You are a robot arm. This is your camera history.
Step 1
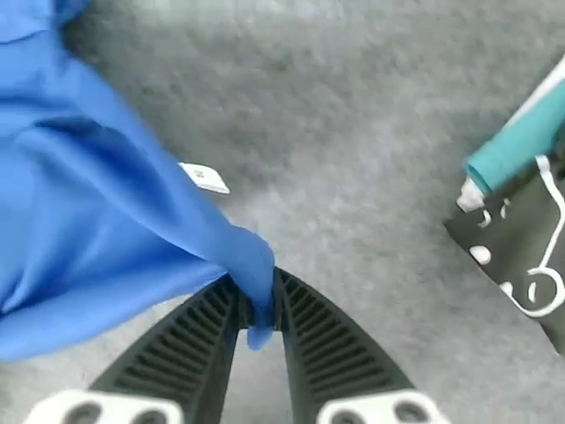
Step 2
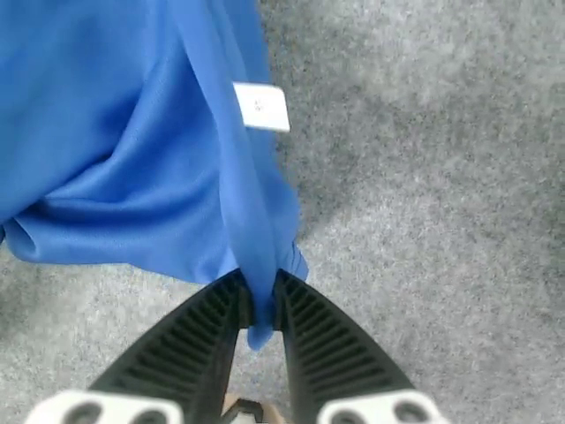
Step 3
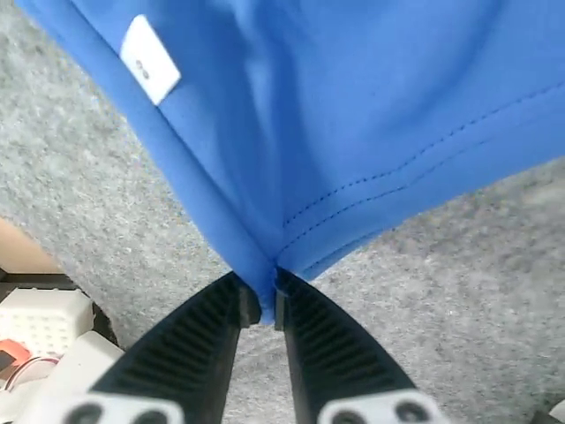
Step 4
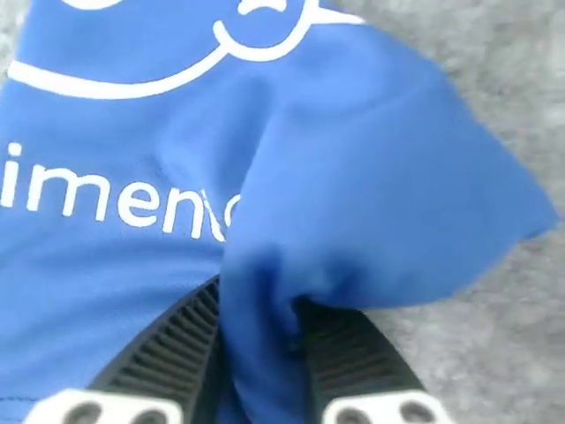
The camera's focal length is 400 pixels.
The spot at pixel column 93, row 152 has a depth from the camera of one hundred seventeen millimetres.
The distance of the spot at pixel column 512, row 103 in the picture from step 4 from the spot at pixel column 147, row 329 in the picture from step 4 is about one hundred twelve millimetres.
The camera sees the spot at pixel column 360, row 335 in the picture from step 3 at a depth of ninety-eight millimetres.
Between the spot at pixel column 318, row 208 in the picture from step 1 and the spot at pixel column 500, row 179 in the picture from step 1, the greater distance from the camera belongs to the spot at pixel column 318, row 208 in the picture from step 1.
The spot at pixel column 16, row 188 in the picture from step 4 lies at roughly one hundred eighteen millimetres from the camera.
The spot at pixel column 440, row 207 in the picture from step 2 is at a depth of two hundred fifteen millimetres.
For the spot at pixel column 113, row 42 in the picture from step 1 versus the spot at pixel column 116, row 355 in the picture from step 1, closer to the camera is the spot at pixel column 113, row 42 in the picture from step 1.
